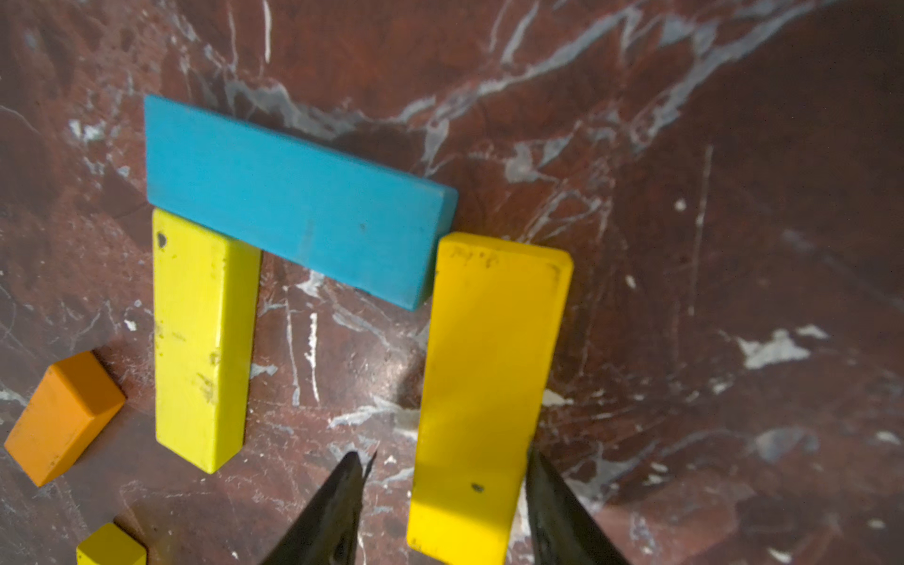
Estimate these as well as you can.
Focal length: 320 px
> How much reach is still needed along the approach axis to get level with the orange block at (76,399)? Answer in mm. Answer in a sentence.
Projected onto the approach axis, the distance from the fingertips to the orange block at (76,399) comes to 39 mm.
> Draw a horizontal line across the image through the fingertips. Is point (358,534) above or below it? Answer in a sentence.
Point (358,534) appears below the fingertips in the image.
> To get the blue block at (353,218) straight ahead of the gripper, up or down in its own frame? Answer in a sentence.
To aim directly at the blue block at (353,218), the end effector must shift, in its own frame, up.
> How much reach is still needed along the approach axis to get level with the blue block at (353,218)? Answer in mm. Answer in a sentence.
Projected onto the approach axis, the distance from the fingertips to the blue block at (353,218) comes to 14 mm.
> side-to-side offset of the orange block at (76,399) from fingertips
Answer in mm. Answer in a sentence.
In the left-right direction, the orange block at (76,399) is displaced from the claw by 159 mm to the left.
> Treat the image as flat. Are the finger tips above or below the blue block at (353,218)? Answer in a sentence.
The finger tips appear below the blue block at (353,218) in the image.
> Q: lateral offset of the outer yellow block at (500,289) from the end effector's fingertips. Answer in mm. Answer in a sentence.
With respect to the gripper tips, the lateral displacement of the outer yellow block at (500,289) is 13 mm to the right.
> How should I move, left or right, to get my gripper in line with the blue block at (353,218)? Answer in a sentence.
To grasp the blue block at (353,218), the jaws have to slide left.
